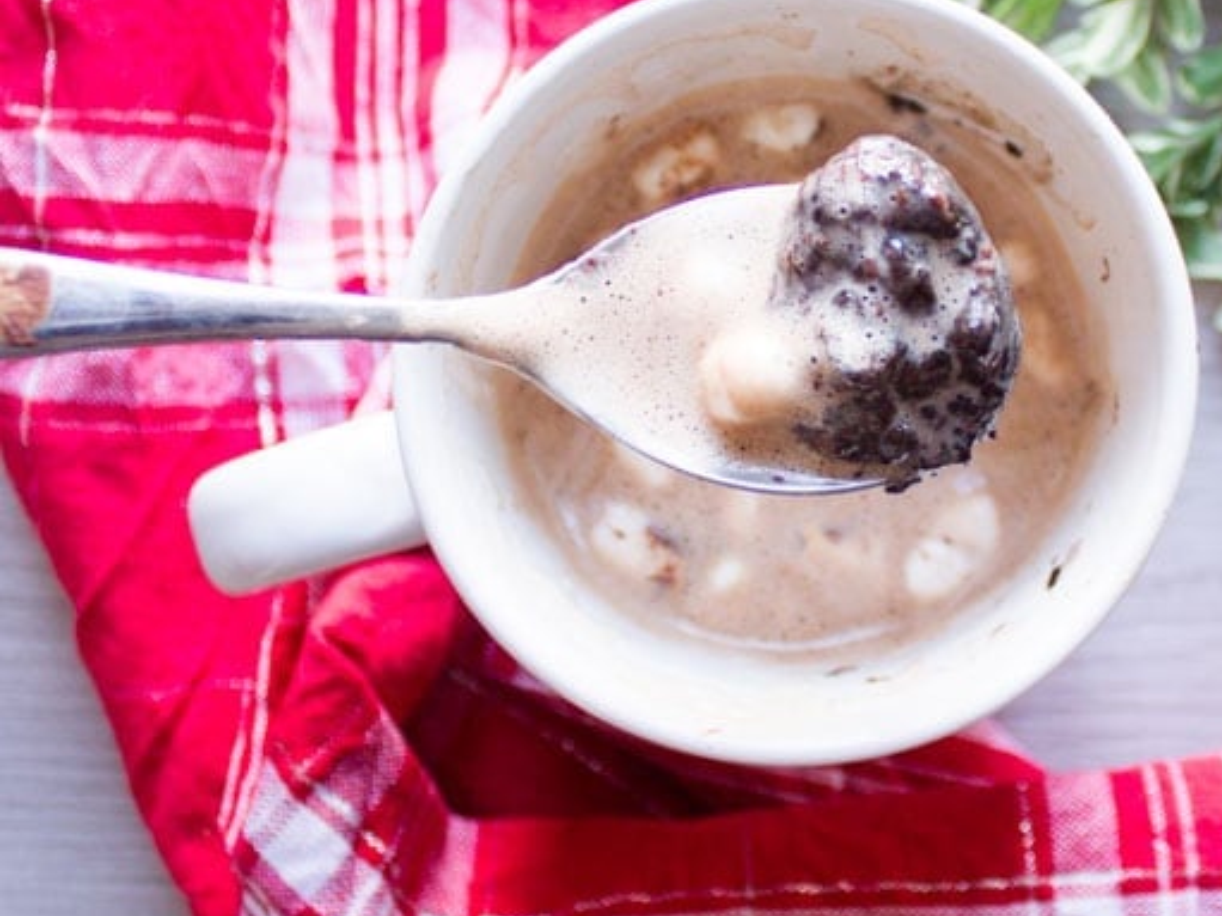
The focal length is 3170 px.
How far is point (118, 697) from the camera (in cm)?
42.4
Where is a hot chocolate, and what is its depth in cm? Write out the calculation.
Location: (835, 532)
Edge pixels: (749, 642), (907, 101)
Size in pixels = sqrt((907 - 749)^2 + (642 - 101)^2) = 564 px
True size: about 7.3 cm
Distance = focal length * true size / size in pixels = 3170 * 7.3 / 564 = 41.0 cm
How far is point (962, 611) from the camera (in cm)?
40.6
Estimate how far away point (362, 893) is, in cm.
41.6
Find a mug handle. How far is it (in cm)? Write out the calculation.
Location: (304, 505)
Edge pixels: (194, 544), (405, 472)
Size in pixels = sqrt((405 - 194)^2 + (544 - 472)^2) = 223 px
True size: about 2.7 cm
Distance = focal length * true size / size in pixels = 3170 * 2.7 / 223 = 38.4 cm
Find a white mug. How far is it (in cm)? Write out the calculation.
Location: (527, 558)
Edge pixels: (204, 565), (1172, 235)
Size in pixels = sqrt((1172 - 204)^2 + (565 - 235)^2) = 1023 px
True size: about 12.5 cm
Distance = focal length * true size / size in pixels = 3170 * 12.5 / 1023 = 38.7 cm
